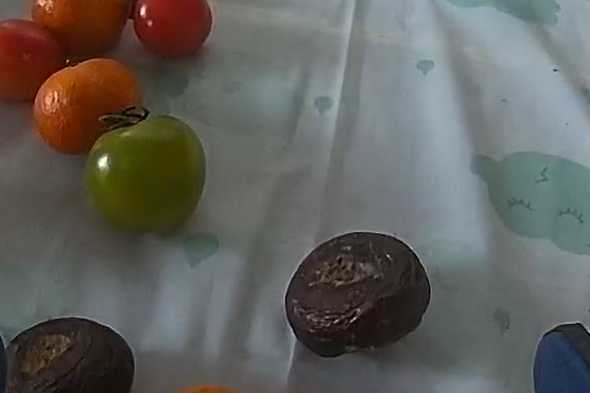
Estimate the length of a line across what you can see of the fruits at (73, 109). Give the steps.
Actual span ≈ 3.8 cm
Edge pixels: (37, 134), (131, 71)
Apparent span = √((131 − 37)² + (134 − 71)²) = 113 px
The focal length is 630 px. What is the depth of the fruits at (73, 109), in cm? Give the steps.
Distance from the camera = focal length × actual span ÷ apparent span = 630 × 3.8 ÷ 113 = 21.2 cm
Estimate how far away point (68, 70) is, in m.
0.203
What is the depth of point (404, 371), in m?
0.174
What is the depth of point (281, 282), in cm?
19.2
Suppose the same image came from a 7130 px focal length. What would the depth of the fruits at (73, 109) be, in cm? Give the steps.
Distance from the camera = focal length × actual span ÷ apparent span = 7130 × 3.8 ÷ 113 = 239.8 cm
